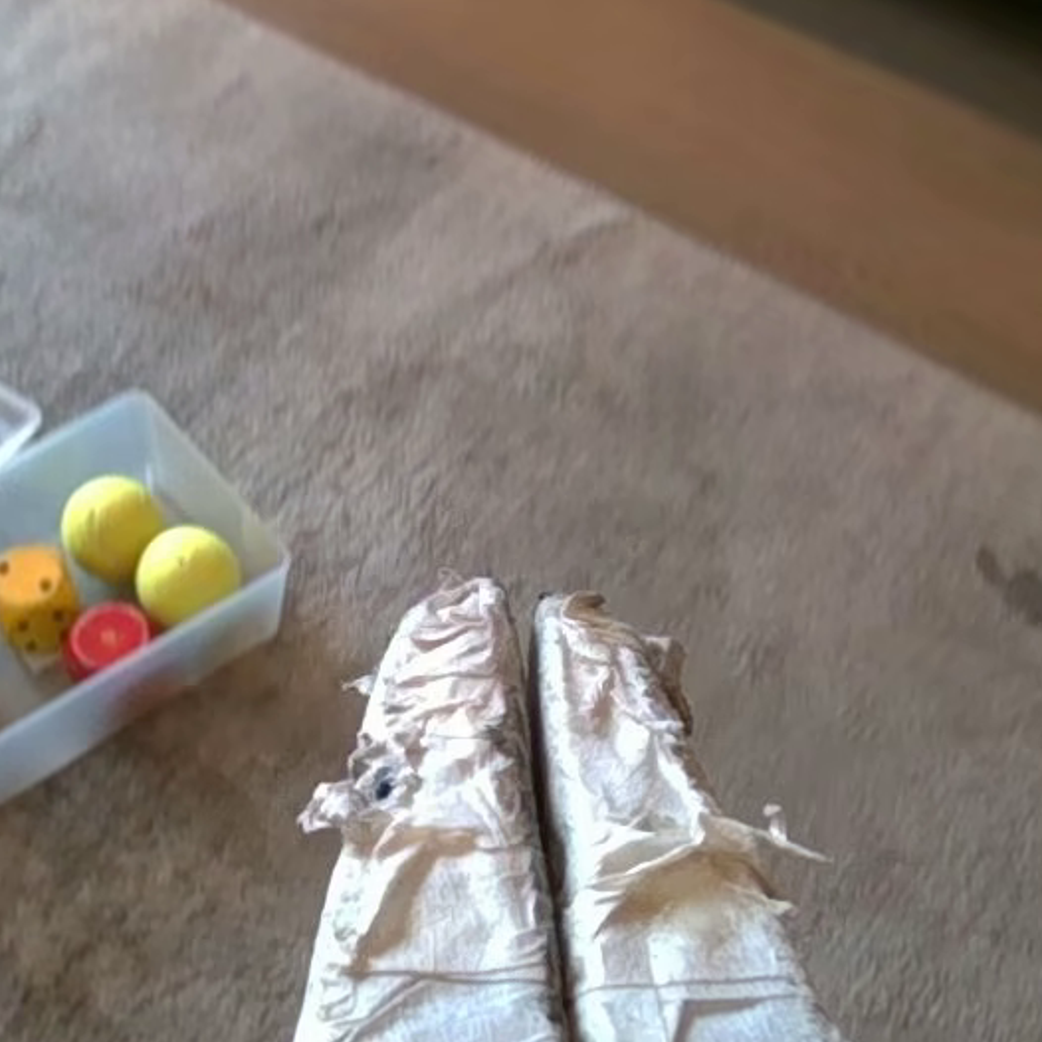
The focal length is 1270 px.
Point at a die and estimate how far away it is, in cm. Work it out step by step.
Position in the image: (30, 585)
Opposite edges: (16, 547), (53, 658)
Apparent size = sqrt((53 - 16)^2 + (658 - 547)^2) = 117 px
True size ≈ 7.3 cm
Distance = focal length * true size / apparent size = 1270 * 7.3 / 117 = 79.2 cm
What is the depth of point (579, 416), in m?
0.943
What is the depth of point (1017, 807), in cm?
79.5
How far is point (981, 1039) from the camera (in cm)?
72.3
